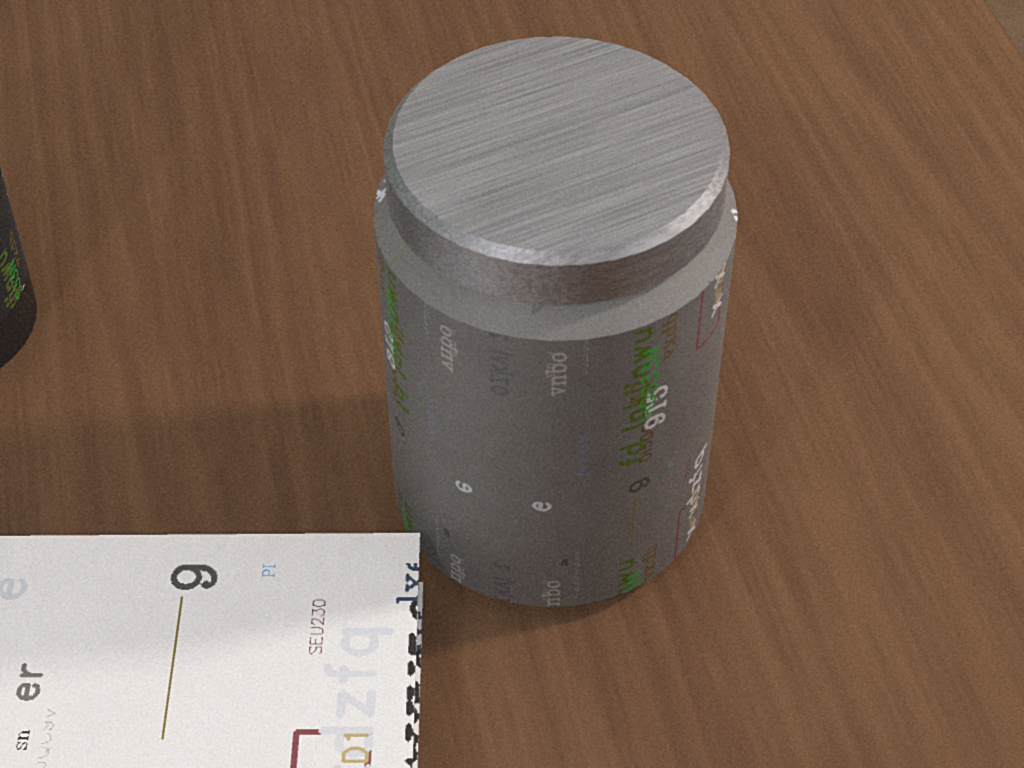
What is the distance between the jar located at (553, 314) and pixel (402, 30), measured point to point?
roughly 25.4 centimetres
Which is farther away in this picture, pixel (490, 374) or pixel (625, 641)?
Pixel (625, 641) is further away.
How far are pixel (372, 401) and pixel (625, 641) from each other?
Approximately 10.0 centimetres.
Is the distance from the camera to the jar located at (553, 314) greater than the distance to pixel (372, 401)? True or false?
False
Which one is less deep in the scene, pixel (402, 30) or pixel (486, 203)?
I'd say pixel (486, 203).
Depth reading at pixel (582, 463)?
Depth: 40.1 centimetres.
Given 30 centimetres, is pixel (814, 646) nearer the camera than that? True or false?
False
